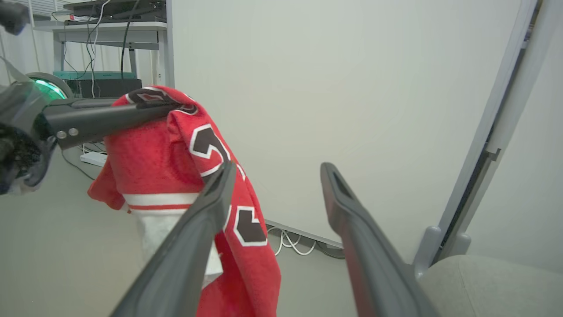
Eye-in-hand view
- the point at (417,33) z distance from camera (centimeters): 50.3
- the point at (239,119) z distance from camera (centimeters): 75.1
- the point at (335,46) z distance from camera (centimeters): 57.6
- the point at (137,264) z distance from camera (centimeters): 67.7
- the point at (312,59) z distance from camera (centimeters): 60.7
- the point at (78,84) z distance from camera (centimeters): 126.2
